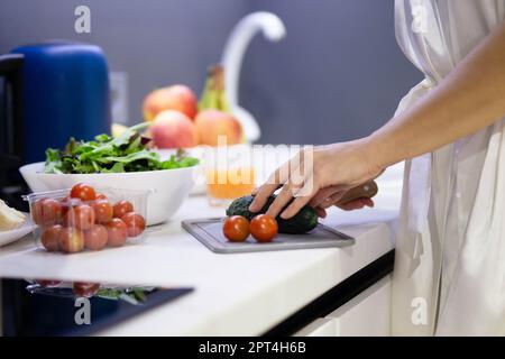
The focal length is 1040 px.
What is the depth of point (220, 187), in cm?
164.6
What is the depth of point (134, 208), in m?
1.356
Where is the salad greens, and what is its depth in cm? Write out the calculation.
Pixel: (112, 155)
Edge pixels: (46, 157), (195, 158)
Size in pixels = √((195 − 46)² + (158 − 157)²) = 149 px
Physical size ≈ 21.1 cm
Depth = focal length × physical size ÷ size in pixels = 1040 × 21.1 ÷ 149 = 147.3 cm
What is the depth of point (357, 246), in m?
1.339
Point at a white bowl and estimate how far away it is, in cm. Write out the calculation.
Pixel: (152, 180)
Edge pixels: (19, 171), (190, 191)
Size in pixels = √((190 − 19)² + (191 − 171)²) = 172 px
Physical size ≈ 24.0 cm
Depth = focal length × physical size ÷ size in pixels = 1040 × 24.0 ÷ 172 = 145.1 cm
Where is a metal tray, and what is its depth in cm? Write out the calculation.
Pixel: (250, 245)
Edge pixels: (183, 227), (354, 242)
Size in pixels = √((354 − 183)² + (242 − 227)²) = 172 px
Physical size ≈ 22.0 cm
Depth = focal length × physical size ÷ size in pixels = 1040 × 22.0 ÷ 172 = 133.0 cm
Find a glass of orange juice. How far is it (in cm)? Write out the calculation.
Pixel: (229, 173)
Edge pixels: (219, 204), (238, 145)
Size in pixels = √((238 − 219)² + (204 − 145)²) = 62 px
Physical size ≈ 10.0 cm
Depth = focal length × physical size ÷ size in pixels = 1040 × 10.0 ÷ 62 = 167.7 cm
